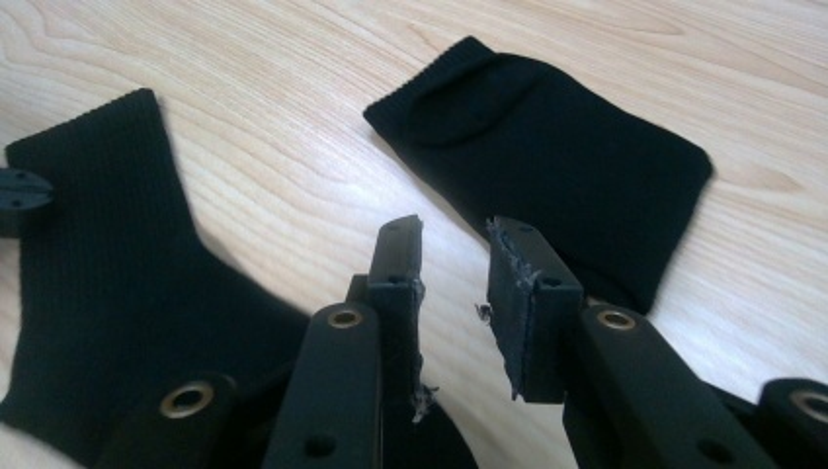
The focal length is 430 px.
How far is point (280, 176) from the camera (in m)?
0.193
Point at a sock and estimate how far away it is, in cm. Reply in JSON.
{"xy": [534, 155], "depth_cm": 17.4}
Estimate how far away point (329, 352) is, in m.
0.063
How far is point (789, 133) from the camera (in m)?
0.180
